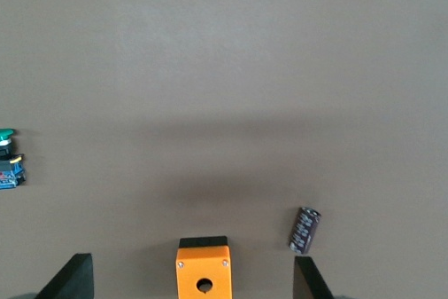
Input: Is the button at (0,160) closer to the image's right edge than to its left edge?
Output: No.
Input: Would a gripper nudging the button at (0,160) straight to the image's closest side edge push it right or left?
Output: Left.
